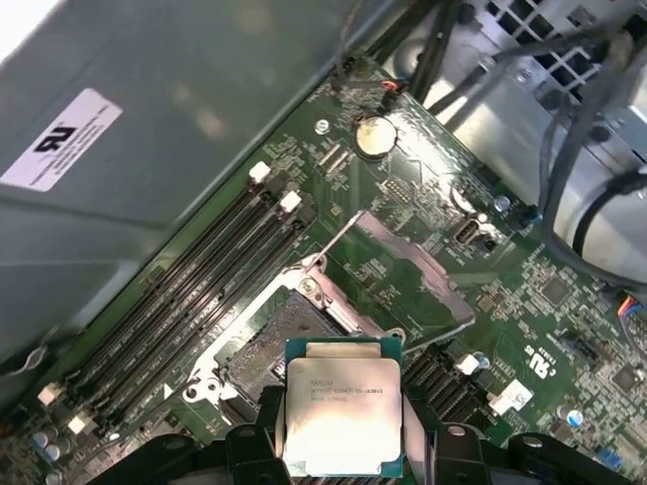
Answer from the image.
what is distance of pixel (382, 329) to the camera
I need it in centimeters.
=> 20.5 cm
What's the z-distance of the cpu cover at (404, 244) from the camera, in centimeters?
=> 20.7 cm
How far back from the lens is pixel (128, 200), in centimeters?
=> 14.6 cm
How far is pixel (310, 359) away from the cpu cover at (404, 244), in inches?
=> 3.3 in
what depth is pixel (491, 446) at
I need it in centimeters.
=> 11.0 cm
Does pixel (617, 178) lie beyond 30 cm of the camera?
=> no
